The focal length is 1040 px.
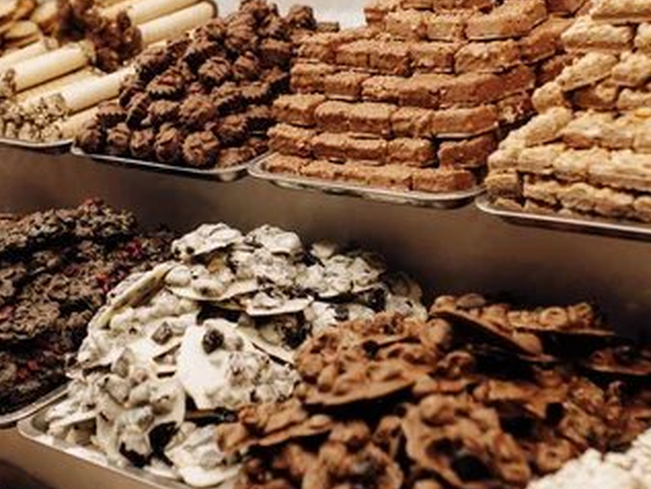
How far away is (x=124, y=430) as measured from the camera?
7.29 feet

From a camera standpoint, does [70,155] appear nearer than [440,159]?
No

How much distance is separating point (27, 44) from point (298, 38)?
4.18ft

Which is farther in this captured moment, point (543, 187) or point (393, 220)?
point (393, 220)

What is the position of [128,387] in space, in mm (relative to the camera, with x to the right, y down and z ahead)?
(-430, 311, 2269)

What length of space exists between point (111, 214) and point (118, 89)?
618mm

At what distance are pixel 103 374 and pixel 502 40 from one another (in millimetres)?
1218

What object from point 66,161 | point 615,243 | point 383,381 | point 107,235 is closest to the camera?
point 383,381

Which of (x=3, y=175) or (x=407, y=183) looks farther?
(x=3, y=175)

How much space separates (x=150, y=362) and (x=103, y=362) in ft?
0.48

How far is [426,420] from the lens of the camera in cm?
191

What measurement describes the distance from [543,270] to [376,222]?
0.46 meters

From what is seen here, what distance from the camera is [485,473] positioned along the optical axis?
185cm

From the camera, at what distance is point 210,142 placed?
2.73 m

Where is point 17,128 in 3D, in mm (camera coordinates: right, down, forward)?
(-977, -368, 3247)

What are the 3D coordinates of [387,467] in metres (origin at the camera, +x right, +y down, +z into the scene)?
(0.11, 0.40, 1.89)

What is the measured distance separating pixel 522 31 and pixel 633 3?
0.37m

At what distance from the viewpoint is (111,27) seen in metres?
3.47

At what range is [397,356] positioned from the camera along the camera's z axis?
6.75 feet

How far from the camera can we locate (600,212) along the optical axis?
6.91 ft

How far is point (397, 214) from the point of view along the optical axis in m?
2.69

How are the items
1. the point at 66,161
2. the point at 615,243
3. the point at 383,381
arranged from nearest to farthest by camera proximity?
the point at 383,381 < the point at 615,243 < the point at 66,161

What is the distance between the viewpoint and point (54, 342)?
255 centimetres
